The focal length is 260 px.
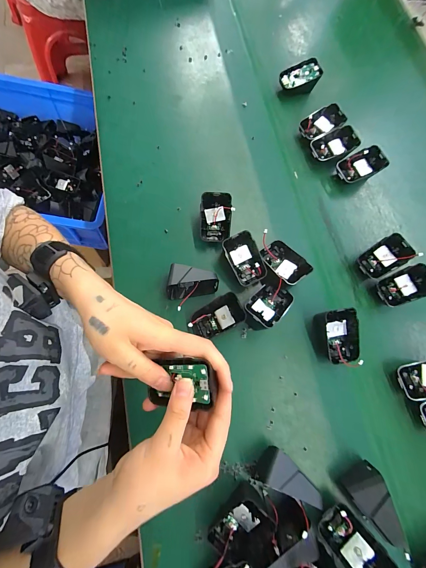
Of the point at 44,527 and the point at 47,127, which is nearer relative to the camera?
the point at 44,527

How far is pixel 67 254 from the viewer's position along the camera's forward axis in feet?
0.90

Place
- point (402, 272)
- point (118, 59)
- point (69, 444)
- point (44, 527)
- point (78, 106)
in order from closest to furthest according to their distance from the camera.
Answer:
1. point (44, 527)
2. point (69, 444)
3. point (402, 272)
4. point (118, 59)
5. point (78, 106)

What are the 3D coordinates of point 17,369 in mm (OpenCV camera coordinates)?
(-173, 75, 215)

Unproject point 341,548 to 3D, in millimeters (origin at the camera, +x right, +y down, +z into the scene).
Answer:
(135, 284, 298)

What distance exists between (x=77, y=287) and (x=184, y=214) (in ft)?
0.72

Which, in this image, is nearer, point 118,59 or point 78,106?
point 118,59

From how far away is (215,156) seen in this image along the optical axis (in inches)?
17.42

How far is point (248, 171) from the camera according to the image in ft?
1.45

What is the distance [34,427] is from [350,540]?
1.148 feet

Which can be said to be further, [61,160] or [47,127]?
[47,127]

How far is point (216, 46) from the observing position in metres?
0.51

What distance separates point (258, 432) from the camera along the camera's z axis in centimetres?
33.5

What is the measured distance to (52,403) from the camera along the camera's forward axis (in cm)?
24.2

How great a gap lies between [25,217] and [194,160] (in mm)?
271

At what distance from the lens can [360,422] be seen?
1.189 ft

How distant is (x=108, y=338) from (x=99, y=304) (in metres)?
0.03

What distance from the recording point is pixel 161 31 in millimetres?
517

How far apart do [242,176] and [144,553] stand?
512 millimetres

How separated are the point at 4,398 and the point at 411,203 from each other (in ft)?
2.14

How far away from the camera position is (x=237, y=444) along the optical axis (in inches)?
12.95

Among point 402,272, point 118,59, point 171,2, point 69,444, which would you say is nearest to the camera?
point 69,444

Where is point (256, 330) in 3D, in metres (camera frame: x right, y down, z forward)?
(0.055, 0.063, 0.367)
